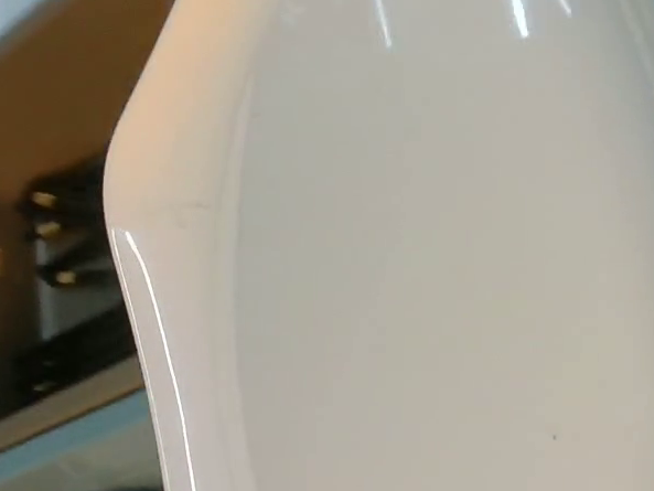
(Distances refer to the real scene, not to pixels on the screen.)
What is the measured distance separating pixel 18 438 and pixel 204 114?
1.040 feet

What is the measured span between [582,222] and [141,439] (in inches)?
13.74

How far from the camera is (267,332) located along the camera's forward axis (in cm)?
23.2

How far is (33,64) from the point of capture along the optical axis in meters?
0.594

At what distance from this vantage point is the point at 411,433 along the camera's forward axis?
19.5 cm

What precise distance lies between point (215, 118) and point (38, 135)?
1.431 feet

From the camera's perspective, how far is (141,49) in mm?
585

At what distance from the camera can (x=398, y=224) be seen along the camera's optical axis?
19.7 cm

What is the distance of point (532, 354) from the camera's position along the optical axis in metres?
0.169

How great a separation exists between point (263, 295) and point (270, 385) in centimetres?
2.1

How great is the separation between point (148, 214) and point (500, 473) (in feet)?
0.397

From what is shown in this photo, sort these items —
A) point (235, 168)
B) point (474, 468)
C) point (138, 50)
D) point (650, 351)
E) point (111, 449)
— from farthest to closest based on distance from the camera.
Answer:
point (138, 50)
point (111, 449)
point (235, 168)
point (474, 468)
point (650, 351)

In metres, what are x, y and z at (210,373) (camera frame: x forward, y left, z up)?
(0.248, 0.029, -0.032)

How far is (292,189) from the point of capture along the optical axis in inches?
8.80

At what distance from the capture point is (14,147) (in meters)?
0.659

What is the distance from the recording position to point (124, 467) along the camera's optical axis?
1.647 feet

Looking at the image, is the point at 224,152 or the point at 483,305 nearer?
the point at 483,305

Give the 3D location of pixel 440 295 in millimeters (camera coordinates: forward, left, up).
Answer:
(188, -22, -9)

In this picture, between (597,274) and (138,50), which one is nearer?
(597,274)

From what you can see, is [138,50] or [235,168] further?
[138,50]

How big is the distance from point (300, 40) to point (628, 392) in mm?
108

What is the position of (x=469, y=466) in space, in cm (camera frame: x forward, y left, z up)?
(18.2, -2.6, -4.1)

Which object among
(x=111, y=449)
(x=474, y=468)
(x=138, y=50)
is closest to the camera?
(x=474, y=468)
